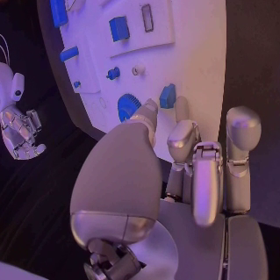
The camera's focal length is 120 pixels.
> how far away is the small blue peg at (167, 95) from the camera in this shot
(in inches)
5.0 in
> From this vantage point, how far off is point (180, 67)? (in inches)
4.6 in
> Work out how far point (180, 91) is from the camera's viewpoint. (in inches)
5.2 in
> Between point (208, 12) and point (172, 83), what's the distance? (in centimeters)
7.6 cm
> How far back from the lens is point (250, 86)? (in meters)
0.077 m
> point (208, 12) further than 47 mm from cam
Yes
